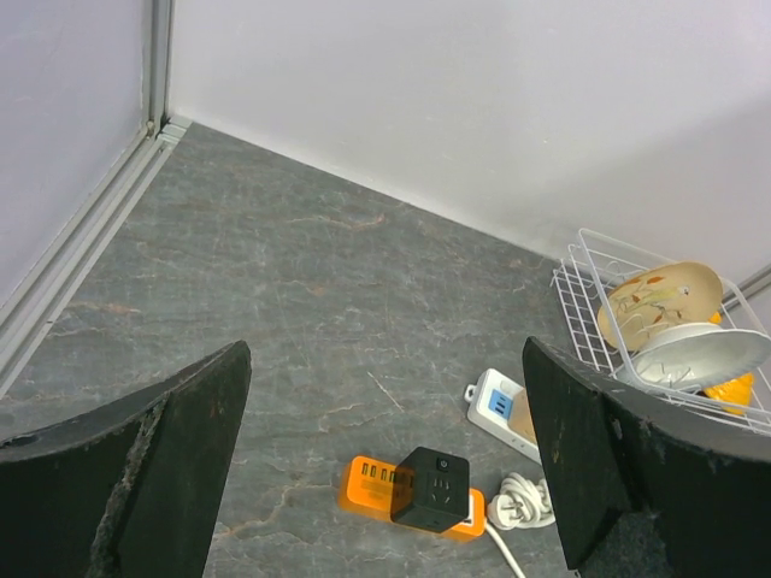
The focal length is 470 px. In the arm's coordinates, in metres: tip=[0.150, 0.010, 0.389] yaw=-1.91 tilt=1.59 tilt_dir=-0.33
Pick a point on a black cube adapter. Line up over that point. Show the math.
Black cube adapter: at (431, 488)
Where the gripper would land: (223, 574)
Offset right in the image ~ 0.165 m
Offset up in the image ~ 0.068 m
Image right, in the arm's axes = (cos(yaw), sin(yaw)) = (cos(-1.91), sin(-1.91)) = (-0.333, -0.943)
Image up, in the arm's axes = (-sin(yaw), cos(yaw)) = (0.943, -0.333)
Move = offset right * image right + offset up * image up = 0.165 * (-0.333, -0.943) + 0.068 * (0.943, -0.333) = (0.009, -0.178) m
Goal = tip + move = (0.150, 0.010) + (0.009, -0.178) = (0.159, -0.168) m
Length of the move = sqrt(0.009**2 + (-0.178)**2) = 0.178 m
Already lined up (within 0.02 m)? 0.178 >= 0.02, so no
